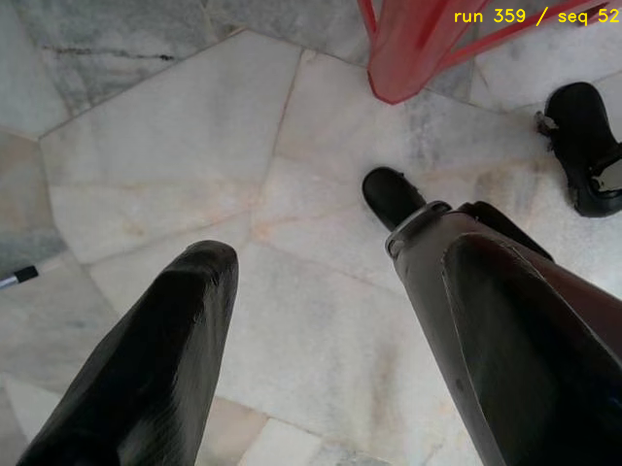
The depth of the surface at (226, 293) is 3.6 inches.
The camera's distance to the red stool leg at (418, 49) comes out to 13.6 inches.
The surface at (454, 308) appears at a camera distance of 3.9 inches.
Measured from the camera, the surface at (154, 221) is 25.8 inches away.
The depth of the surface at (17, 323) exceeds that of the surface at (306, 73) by 6.1 inches.
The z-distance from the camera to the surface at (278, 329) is 26.4 inches.
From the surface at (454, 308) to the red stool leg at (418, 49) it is 12.3 inches.
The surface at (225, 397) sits 28.3 inches from the camera.
